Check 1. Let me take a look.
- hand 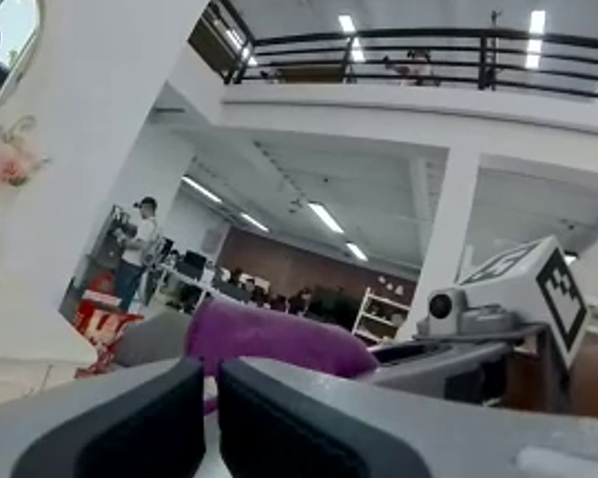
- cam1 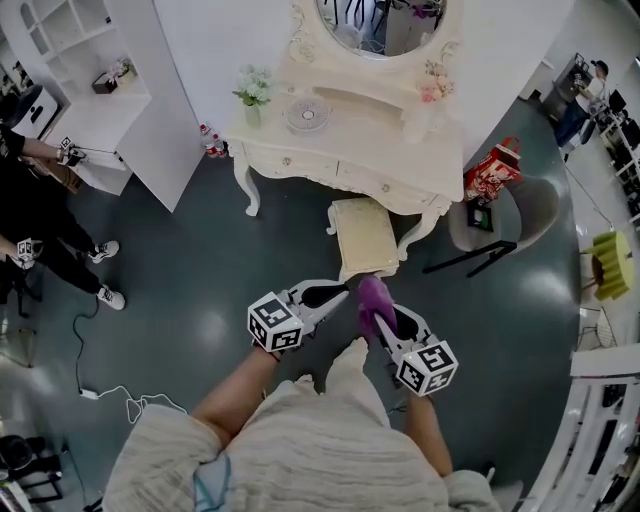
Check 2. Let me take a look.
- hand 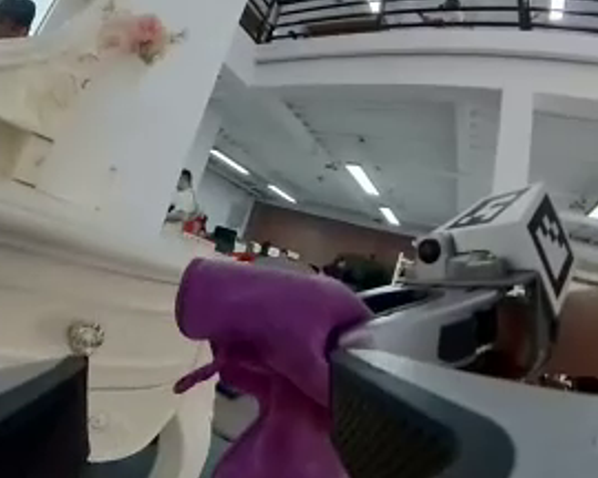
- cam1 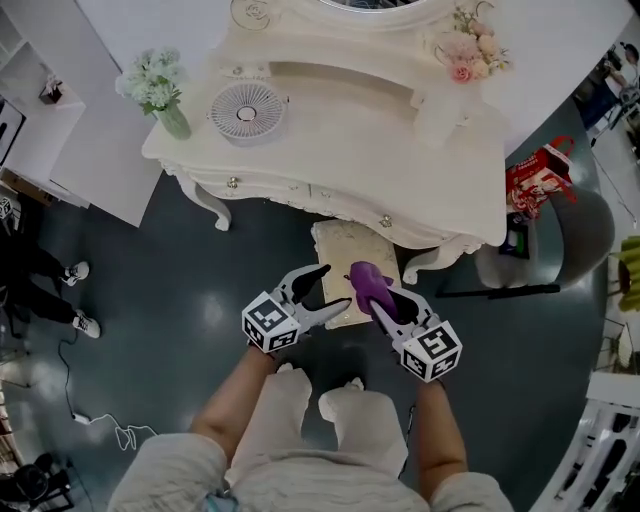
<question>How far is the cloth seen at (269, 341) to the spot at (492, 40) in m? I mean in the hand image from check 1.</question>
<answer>~3.61 meters</answer>
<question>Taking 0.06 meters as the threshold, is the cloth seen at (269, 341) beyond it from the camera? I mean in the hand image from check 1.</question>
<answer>yep</answer>
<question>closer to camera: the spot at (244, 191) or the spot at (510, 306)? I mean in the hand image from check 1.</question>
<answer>The spot at (510, 306), it seems.</answer>
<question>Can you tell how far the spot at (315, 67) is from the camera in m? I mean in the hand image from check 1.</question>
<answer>Roughly 3.19 meters from the viewpoint.</answer>
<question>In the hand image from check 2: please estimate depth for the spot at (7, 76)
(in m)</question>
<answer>About 0.38 meters.</answer>
